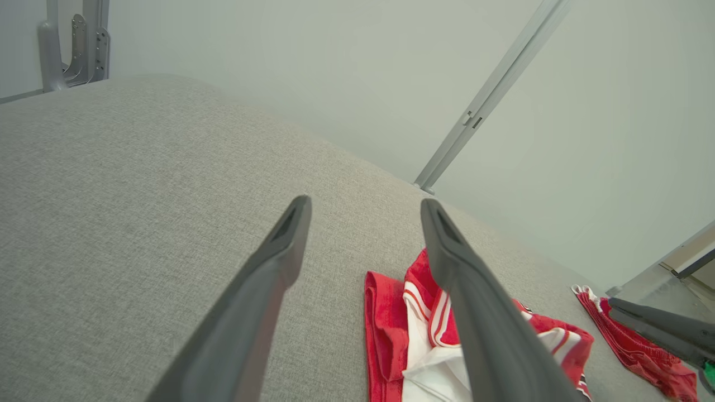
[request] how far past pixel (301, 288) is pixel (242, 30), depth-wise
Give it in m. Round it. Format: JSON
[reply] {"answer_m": 0.43}
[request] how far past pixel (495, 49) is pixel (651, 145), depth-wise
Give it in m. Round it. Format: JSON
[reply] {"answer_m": 0.11}
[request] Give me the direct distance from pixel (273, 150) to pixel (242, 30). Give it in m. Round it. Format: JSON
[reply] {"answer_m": 0.48}
